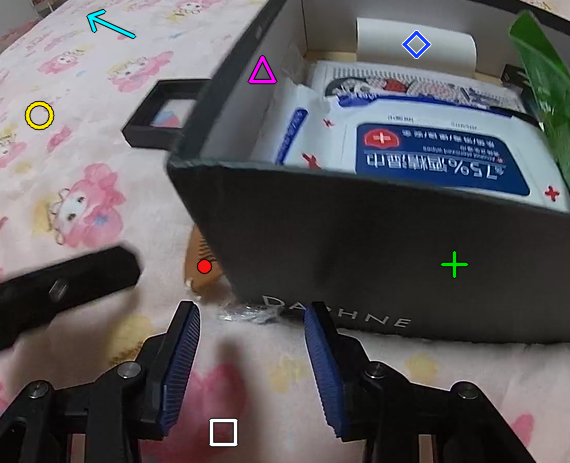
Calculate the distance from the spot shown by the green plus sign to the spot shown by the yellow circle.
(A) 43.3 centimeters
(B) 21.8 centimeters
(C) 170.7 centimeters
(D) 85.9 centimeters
(A)

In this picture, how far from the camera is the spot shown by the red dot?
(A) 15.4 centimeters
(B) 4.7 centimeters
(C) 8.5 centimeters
(A)

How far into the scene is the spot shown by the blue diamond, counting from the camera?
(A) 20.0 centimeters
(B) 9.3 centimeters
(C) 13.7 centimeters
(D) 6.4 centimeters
(A)

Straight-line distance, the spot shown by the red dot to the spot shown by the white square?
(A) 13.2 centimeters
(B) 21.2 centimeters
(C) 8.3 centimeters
(C)

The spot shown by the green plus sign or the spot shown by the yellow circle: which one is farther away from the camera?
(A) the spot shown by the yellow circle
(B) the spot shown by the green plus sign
(A)

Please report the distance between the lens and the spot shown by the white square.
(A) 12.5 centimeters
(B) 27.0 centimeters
(A)

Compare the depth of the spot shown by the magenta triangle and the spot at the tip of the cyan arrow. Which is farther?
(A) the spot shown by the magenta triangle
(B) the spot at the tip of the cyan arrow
(B)

